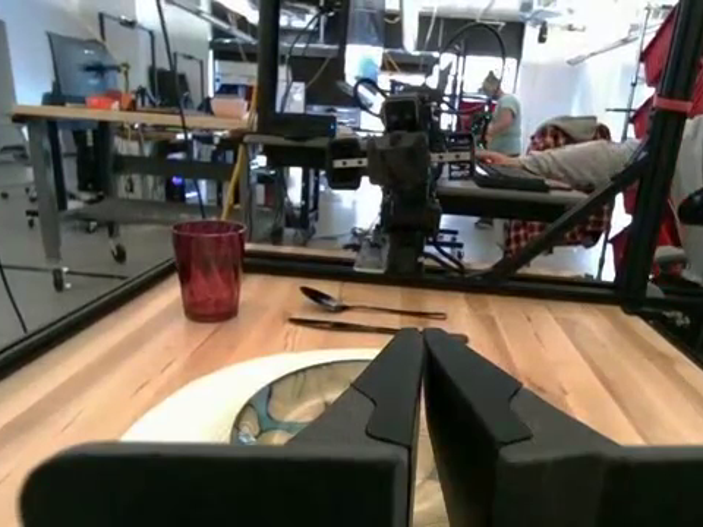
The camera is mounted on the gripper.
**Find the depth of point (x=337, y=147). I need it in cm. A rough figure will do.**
62 centimeters.

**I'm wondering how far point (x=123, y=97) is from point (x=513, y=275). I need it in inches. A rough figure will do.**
113 inches.

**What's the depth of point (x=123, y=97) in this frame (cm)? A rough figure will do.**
292 centimeters.

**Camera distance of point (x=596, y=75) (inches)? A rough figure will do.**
178 inches.

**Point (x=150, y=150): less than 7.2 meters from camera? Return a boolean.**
True

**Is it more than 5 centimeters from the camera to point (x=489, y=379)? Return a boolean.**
True

